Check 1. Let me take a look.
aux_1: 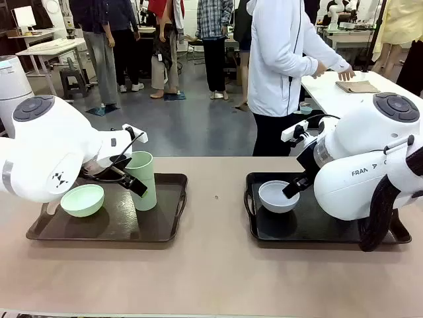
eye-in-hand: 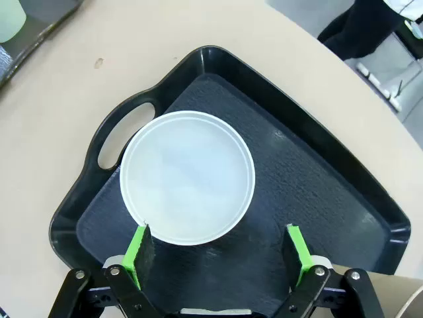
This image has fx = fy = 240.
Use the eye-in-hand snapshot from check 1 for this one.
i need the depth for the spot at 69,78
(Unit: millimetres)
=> Maybe 250 mm.
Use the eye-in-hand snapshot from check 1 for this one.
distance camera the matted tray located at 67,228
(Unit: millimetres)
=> Approximately 211 mm.
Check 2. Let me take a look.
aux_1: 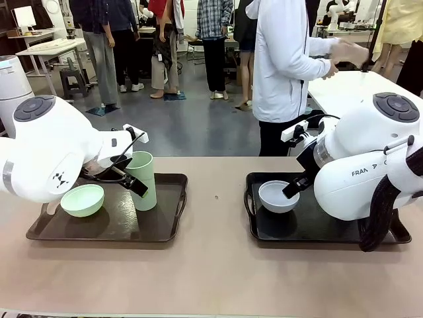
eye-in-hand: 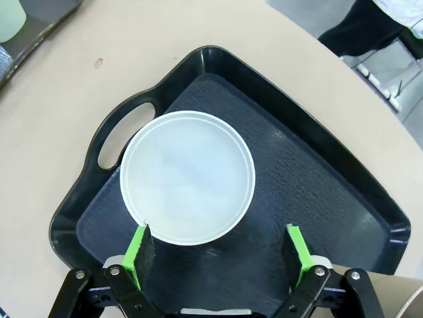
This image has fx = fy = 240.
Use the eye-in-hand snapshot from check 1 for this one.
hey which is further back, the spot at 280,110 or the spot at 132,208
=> The spot at 280,110 lies farther out.
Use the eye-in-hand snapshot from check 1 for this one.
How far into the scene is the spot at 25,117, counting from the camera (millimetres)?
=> Estimated at 234 mm.
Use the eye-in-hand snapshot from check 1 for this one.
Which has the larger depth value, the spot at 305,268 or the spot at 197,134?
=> Looks like the spot at 197,134.
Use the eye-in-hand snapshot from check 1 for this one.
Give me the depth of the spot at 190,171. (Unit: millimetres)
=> It's roughly 226 mm from the lens.
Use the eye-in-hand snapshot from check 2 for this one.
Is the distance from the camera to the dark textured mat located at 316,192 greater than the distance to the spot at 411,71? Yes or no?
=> No.
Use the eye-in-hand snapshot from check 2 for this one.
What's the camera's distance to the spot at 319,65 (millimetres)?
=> It's 304 mm away.
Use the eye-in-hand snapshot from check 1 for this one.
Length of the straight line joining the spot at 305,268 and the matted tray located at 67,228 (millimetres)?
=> About 227 mm, straight-line.
